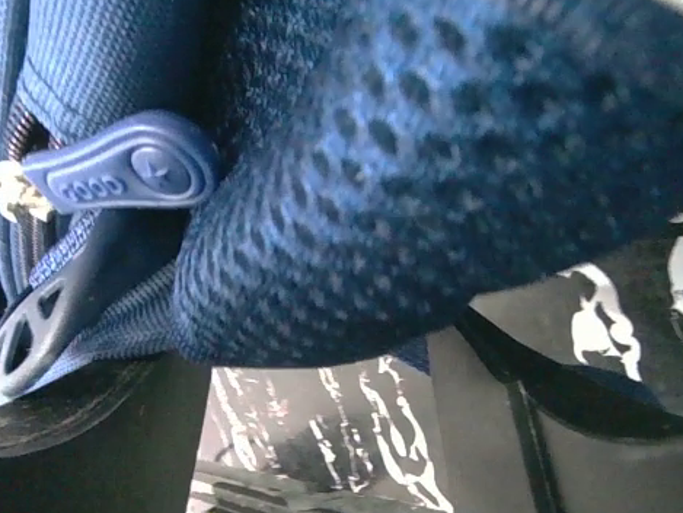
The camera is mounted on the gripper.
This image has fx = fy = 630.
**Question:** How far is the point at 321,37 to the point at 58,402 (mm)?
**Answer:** 59

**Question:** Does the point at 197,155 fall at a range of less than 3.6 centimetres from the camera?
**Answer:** no

